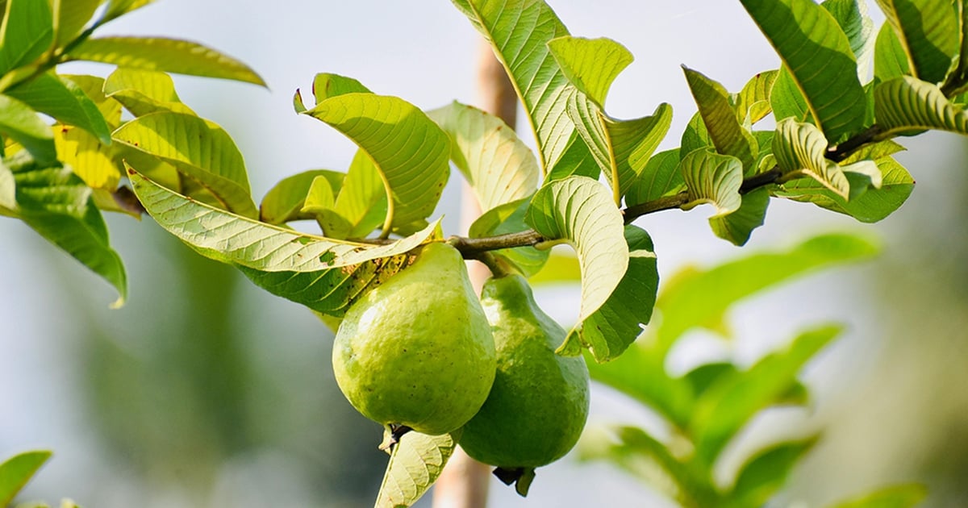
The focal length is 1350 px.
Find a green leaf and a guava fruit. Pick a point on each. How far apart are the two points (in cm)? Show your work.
Green leaf: at (279, 250), depth ≈ 55.4 cm
Guava fruit: at (527, 387), depth ≈ 59.1 cm
Gap across the image ≈ 11.9 cm
Depth gap = 59.1 - 55.4 = 3.7 cm
Distance = √(gap across the image² + depth gap²) = √(11.9² + 3.7²) = 12.5 cm
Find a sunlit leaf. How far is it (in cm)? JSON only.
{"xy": [164, 56], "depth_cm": 56.1}
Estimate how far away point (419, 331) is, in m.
0.55
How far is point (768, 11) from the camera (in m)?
0.51
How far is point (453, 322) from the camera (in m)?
0.56
